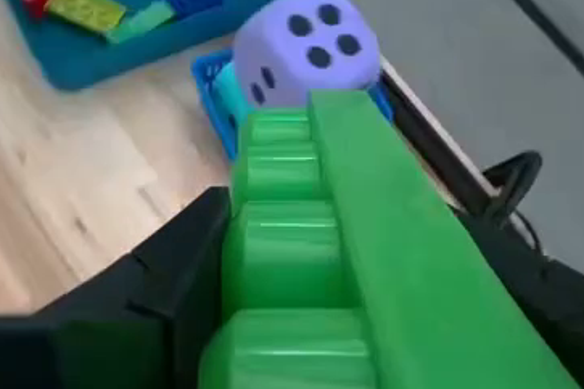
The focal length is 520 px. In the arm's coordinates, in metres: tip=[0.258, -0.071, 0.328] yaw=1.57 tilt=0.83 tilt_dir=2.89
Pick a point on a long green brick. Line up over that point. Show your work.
Long green brick: pixel (330, 240)
Spot straight below the gripper: (325, 211)
Gap right in the picture ≈ -0.007 m
Gap up in the picture ≈ -0.011 m
Picture right, in the arm's axes = (cos(yaw), sin(yaw)) = (cos(1.57), sin(1.57)) = (0.001, 1.000)
Picture up, in the arm's axes = (-sin(yaw), cos(yaw)) = (-1.000, 0.001)
Move = gap right · picture right + gap up · picture up = -0.007 · (0.001, 1.000) + (-0.011) · (-1.000, 0.001) = (0.011, -0.007) m
Target = tip + move = (0.258, -0.071) + (0.011, -0.007) = (0.269, -0.078) m
Length of the move = √(0.011² + (-0.007)²) = 0.013 m
Lined up before the move (within 0.02 m)? 0.013 < 0.02, so yes
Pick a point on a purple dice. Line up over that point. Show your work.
Purple dice: pixel (309, 44)
Spot straight below the gripper: (325, 211)
Gap right in the picture ≈ 0.059 m (measured parallel to the ground, though from here the point appears left of the landing spot)
Gap up in the picture ≈ 0.165 m
Picture right, in the arm's axes = (cos(yaw), sin(yaw)) = (cos(1.57), sin(1.57)) = (0.001, 1.000)
Picture up, in the arm's axes = (-sin(yaw), cos(yaw)) = (-1.000, 0.001)
Move = gap right · picture right + gap up · picture up = 0.059 · (0.001, 1.000) + 0.165 · (-1.000, 0.001) = (-0.165, 0.059) m
Target = tip + move = (0.258, -0.071) + (-0.165, 0.059) = (0.093, -0.012) m
Length of the move = √((-0.165)² + 0.059²) = 0.175 m
Lined up before the move (within 0.02 m)? 0.175 ≥ 0.02, so no
